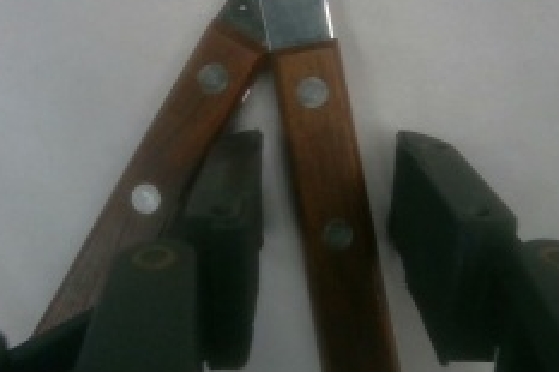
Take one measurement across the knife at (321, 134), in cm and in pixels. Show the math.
True size ≈ 1.3 cm
Opposite edges: (289, 141), (355, 128)
Apparent size = √((355 - 289)² + (141 - 128)²) = 67 px
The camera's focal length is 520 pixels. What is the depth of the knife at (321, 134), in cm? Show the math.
Distance from the camera = focal length · true size / apparent size = 520 · 1.3 / 67 = 10.1 cm
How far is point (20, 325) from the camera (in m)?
0.12
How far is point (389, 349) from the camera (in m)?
0.10
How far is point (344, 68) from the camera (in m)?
0.10
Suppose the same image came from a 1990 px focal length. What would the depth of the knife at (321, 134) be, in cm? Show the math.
Distance from the camera = focal length · true size / apparent size = 1990 · 1.3 / 67 = 38.6 cm
